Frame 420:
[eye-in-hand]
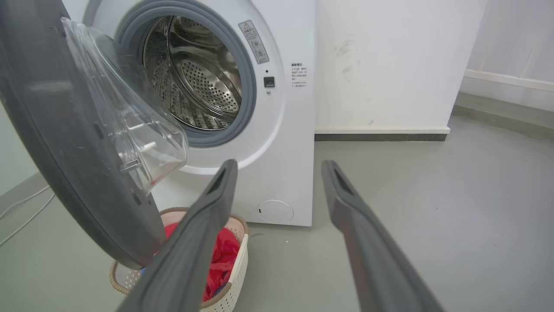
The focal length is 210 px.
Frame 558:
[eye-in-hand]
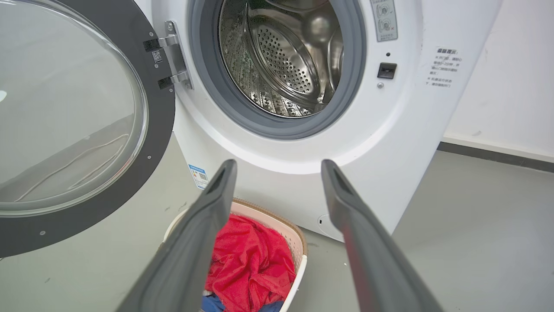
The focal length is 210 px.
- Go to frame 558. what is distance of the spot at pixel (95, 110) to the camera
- 38.4 cm
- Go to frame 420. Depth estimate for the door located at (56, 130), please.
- 16.5 cm
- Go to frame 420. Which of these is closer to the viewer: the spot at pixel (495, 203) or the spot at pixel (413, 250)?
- the spot at pixel (413, 250)
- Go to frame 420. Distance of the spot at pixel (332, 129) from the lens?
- 112.1 cm
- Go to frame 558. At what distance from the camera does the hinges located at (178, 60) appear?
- 45.6 cm
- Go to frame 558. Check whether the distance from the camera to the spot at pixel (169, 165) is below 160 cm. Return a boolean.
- true
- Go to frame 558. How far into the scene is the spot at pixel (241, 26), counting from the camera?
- 71.9 cm
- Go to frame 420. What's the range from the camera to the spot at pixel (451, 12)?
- 80.3 cm
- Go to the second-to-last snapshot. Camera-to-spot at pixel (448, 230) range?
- 65.7 cm
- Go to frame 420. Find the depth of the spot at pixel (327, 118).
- 110.1 cm
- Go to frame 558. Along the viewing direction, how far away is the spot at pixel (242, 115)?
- 49.1 cm
